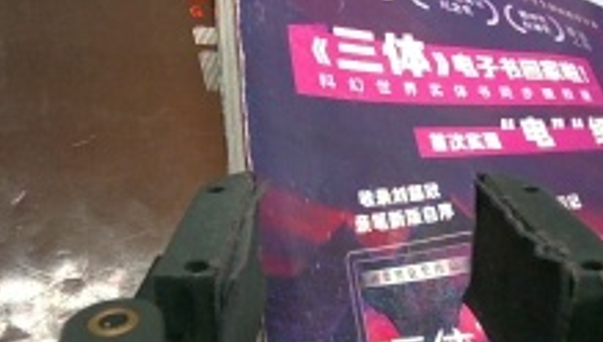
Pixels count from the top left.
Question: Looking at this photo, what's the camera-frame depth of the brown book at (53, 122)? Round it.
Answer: 14 centimeters

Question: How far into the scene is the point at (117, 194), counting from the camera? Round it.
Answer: 13 centimeters

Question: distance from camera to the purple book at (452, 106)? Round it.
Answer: 18 centimeters

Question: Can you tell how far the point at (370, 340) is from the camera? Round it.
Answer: 13 centimeters

